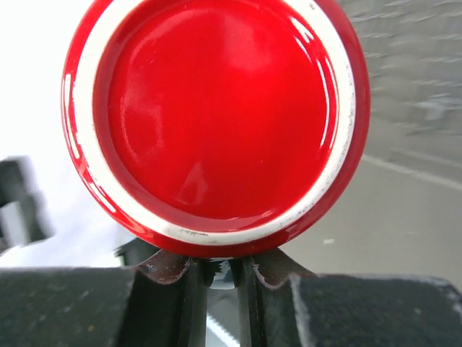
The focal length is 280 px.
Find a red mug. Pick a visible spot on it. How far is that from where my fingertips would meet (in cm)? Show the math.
Where the fingertips would meet: pixel (223, 214), depth ≈ 14.9 cm
Red mug: pixel (215, 116), depth ≈ 8.2 cm
Forward = object depth - fingertip depth = 8.2 - 14.9 = -6.7 cm
Right of the fingertips ≈ -0.1 cm
Down from the fingertips ≈ -3.8 cm
Total distance = √(forward² + right² + down²) = √((-6.7)² + (-0.1)² + (-3.8)²) = 7.7 cm
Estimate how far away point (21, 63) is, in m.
0.602
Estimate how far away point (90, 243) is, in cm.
81.6
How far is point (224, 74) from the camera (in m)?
0.081
